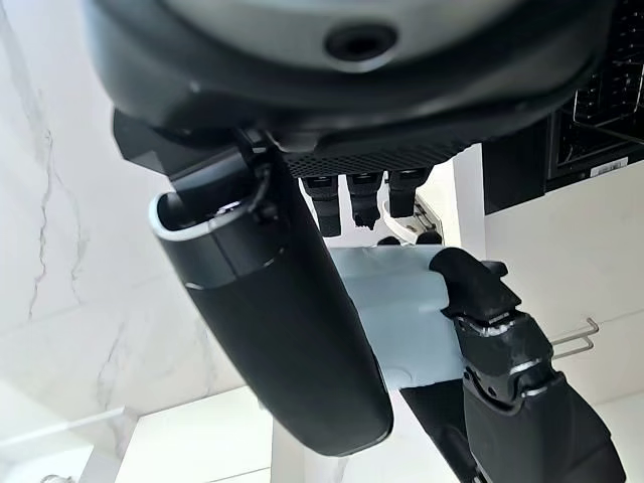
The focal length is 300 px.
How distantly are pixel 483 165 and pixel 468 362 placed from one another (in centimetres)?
38.8

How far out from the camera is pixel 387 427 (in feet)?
0.35

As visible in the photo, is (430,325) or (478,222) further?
(478,222)

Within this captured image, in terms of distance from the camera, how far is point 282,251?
0.230 feet

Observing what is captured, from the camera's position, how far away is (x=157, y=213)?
0.07 metres

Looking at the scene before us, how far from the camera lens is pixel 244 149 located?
0.204 feet

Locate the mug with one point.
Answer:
(404,320)

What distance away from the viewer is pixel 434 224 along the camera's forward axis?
0.58m

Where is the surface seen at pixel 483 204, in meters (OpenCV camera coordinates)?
(0.237, -0.068, 0.447)

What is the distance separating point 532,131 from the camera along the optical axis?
1.374ft

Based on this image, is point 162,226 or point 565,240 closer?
point 162,226

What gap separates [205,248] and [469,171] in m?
0.43

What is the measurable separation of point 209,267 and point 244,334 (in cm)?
2.0

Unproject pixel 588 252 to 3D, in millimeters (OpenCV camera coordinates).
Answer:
(488, 3, 554)

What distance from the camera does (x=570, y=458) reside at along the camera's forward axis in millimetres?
135

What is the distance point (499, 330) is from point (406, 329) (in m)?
0.04

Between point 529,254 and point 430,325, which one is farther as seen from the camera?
point 529,254

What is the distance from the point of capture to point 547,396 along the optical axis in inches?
4.82
